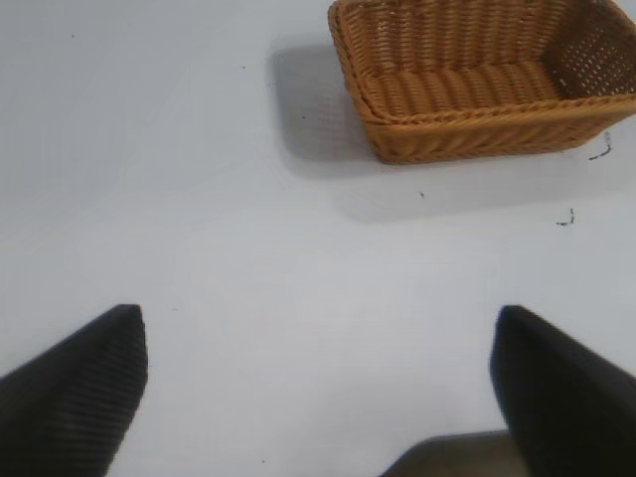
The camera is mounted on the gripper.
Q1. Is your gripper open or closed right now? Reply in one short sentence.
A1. My gripper is open.

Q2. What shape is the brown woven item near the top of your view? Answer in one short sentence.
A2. It is roughly rectangular.

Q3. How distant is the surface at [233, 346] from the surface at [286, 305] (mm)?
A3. 46 mm

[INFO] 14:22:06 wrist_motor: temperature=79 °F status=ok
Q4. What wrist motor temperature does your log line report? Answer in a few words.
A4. 79 °F

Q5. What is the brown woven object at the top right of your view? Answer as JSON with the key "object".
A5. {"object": "basket"}

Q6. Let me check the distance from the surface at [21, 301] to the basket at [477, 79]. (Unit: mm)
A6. 434 mm

